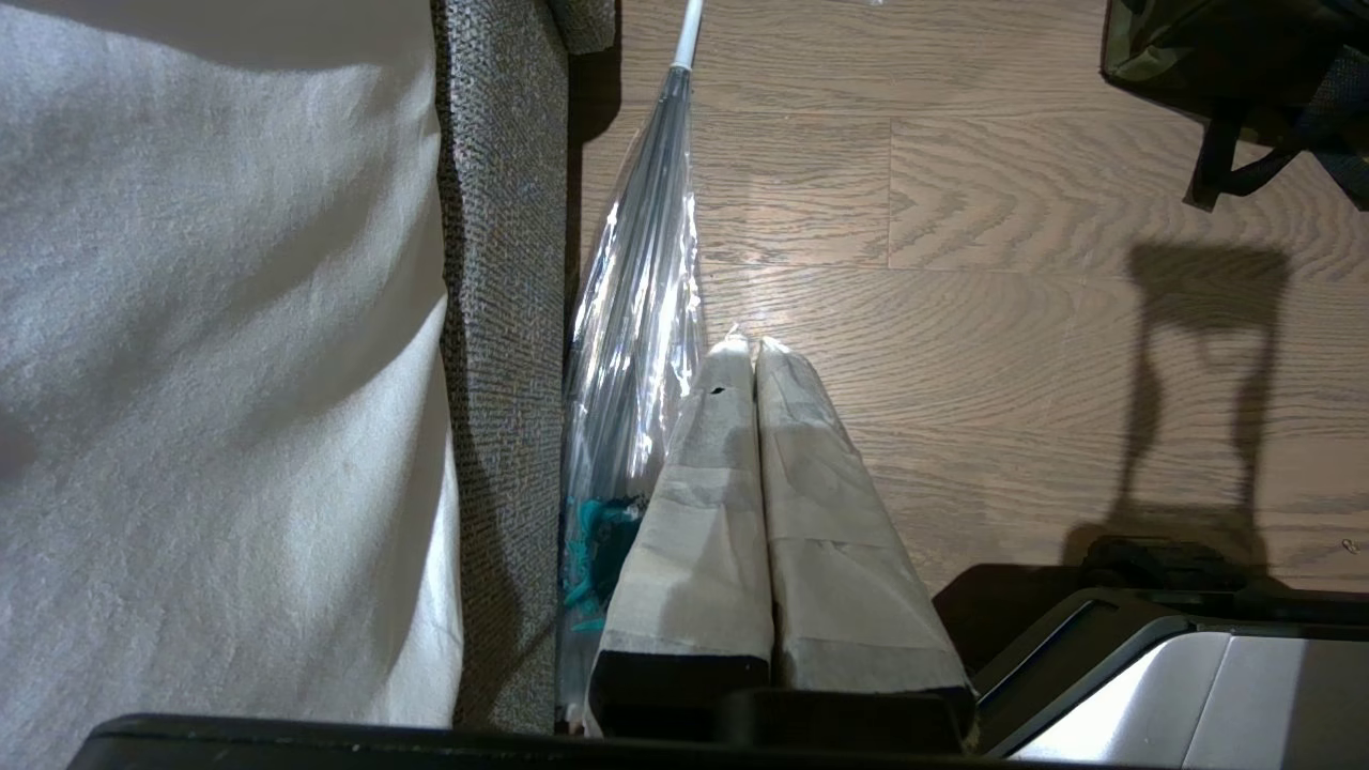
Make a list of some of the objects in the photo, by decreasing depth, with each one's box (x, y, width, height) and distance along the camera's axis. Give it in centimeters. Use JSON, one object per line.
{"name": "clear plastic umbrella", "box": [557, 0, 147, 727], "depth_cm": 55.3}
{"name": "dark green bag", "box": [1102, 0, 267, 211], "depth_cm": 49.5}
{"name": "gray fabric sofa", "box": [432, 0, 183, 733], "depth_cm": 32.0}
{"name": "white blanket", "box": [0, 0, 462, 768], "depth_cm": 15.2}

